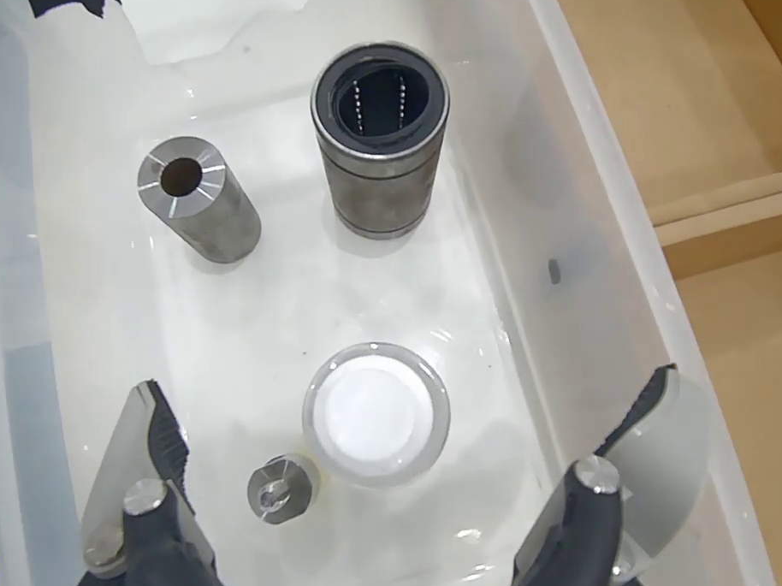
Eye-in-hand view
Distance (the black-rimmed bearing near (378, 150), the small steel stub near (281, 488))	0.129 m.
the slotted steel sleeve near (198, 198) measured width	0.034 m.
